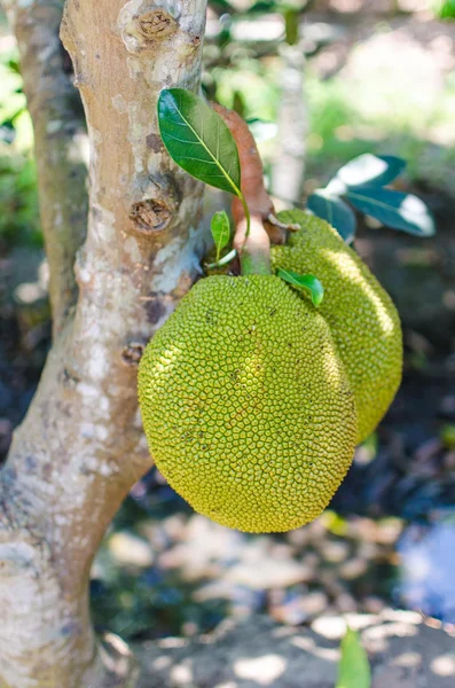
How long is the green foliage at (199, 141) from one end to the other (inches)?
6.9 inches
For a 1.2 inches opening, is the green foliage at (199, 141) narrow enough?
no
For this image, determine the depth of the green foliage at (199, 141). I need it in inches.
45.3 inches
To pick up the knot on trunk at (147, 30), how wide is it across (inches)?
2.1 inches
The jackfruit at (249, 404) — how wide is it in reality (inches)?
8.9 inches
